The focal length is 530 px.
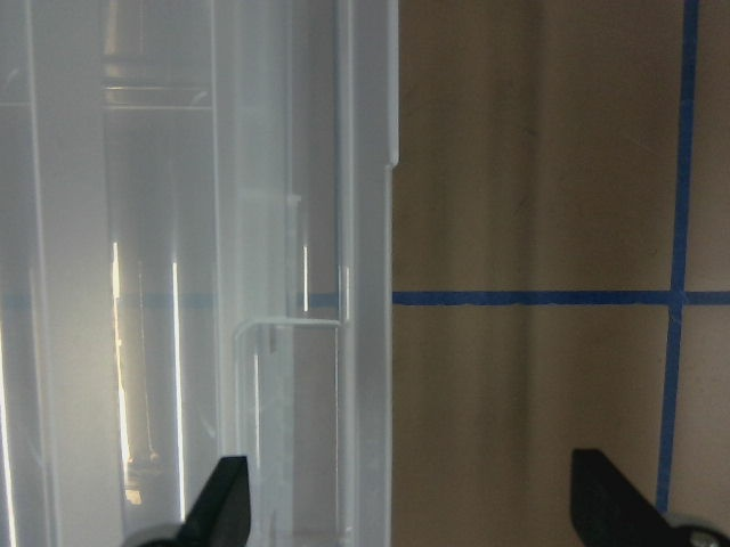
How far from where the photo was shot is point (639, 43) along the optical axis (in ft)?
1.077

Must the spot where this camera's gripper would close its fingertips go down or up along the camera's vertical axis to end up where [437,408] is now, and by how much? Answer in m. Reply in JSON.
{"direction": "down", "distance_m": 0.031}

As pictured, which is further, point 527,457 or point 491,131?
point 527,457

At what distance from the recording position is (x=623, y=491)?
12.0 centimetres

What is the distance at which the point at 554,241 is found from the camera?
33.9 cm

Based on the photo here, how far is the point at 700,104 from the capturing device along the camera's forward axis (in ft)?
1.094

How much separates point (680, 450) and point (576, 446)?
0.072m

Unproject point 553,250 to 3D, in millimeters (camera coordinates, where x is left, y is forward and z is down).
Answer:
(-119, 339, -15)

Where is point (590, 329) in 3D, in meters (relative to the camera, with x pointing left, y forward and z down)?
(-0.145, 0.345, 0.037)

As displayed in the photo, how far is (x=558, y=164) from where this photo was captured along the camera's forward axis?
0.334 meters

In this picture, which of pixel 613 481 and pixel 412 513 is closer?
pixel 613 481

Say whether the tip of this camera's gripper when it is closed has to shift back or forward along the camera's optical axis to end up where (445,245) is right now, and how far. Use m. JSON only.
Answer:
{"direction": "forward", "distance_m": 0.176}

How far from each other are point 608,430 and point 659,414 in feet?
0.119

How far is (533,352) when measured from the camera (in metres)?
0.345

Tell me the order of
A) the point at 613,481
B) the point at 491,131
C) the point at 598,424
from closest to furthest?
the point at 613,481, the point at 491,131, the point at 598,424

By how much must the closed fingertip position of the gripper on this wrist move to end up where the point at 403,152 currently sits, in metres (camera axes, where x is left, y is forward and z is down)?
(-0.010, 0.169, -0.133)

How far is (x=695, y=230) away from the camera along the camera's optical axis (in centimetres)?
34.2

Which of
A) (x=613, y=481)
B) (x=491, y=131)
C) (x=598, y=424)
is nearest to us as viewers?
(x=613, y=481)

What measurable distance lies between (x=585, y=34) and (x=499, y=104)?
0.068 metres

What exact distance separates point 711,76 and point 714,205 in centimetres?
8.1

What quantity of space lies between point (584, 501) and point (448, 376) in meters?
0.209

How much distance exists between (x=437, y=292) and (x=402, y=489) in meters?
0.133

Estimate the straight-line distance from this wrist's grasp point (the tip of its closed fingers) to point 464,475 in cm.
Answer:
21.3

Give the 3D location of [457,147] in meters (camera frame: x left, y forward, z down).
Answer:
(-0.056, 0.330, -0.078)

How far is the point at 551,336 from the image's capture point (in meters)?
0.345

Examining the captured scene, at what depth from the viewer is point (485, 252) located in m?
0.337
